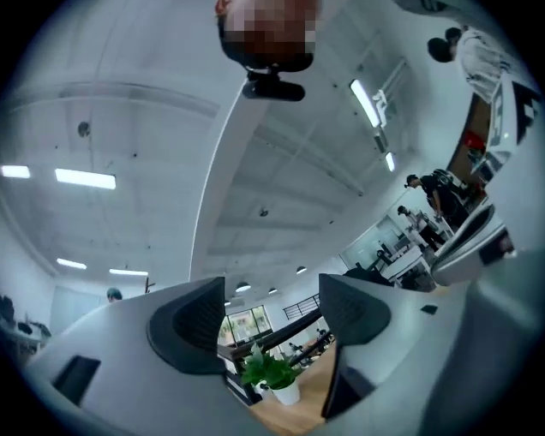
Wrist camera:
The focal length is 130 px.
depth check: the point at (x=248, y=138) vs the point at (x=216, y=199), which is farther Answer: the point at (x=216, y=199)
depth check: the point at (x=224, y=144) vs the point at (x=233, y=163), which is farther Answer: the point at (x=233, y=163)
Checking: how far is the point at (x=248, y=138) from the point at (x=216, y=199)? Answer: 23.0 in
